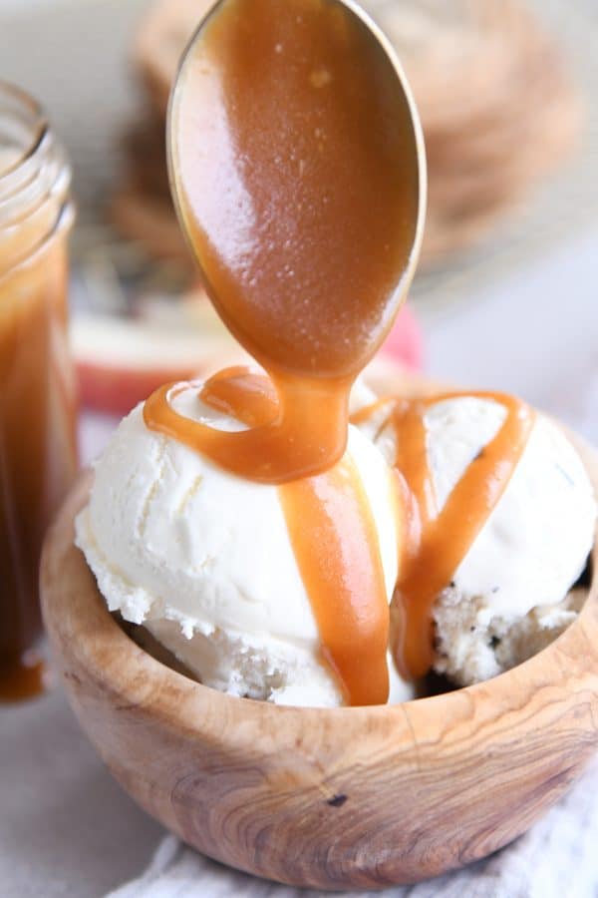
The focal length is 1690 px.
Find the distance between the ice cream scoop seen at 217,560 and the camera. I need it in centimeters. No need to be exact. Roughly 28 centimeters.
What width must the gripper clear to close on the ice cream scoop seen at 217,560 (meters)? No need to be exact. Around 0.06 meters across.
